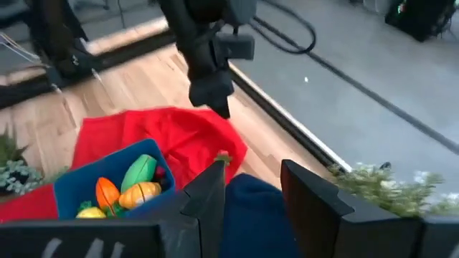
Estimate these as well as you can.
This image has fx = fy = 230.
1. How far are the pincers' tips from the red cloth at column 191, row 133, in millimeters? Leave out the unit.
444
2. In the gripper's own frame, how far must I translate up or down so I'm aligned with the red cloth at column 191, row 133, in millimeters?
down by 143
